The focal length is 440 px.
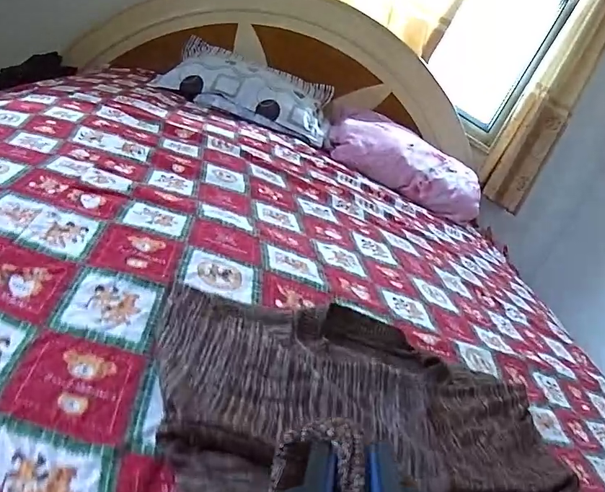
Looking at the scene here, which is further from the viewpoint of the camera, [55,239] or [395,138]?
[395,138]

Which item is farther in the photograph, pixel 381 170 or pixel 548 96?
pixel 548 96

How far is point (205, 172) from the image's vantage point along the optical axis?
79.1 cm

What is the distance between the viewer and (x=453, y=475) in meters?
0.329

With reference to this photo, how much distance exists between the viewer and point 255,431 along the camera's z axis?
29.1cm

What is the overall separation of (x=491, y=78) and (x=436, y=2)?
469mm

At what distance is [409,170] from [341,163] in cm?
23.0

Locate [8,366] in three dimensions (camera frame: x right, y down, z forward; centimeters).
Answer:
(-21.0, 7.0, 25.3)

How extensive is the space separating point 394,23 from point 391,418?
1.732m

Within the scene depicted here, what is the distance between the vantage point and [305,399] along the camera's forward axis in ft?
1.117

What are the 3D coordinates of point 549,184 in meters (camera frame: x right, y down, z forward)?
(1.254, -0.377, 2.027)

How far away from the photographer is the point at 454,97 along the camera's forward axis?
1.887 metres

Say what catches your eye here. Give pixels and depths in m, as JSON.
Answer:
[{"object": "patterned grey pillow", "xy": [250, 94], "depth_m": 1.417}, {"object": "red patchwork quilt", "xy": [5, 314], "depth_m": 0.294}, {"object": "small brown knitted sweater", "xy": [322, 371], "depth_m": 0.378}, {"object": "pink pillow", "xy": [409, 173], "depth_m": 1.449}, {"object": "curved wooden headboard", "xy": [293, 22], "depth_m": 1.583}]

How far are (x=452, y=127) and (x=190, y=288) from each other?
1.673 metres

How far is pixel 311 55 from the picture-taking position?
1647mm

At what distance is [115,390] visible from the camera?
281mm

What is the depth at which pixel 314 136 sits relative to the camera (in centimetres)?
145.6

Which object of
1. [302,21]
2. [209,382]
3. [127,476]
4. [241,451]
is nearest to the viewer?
[127,476]
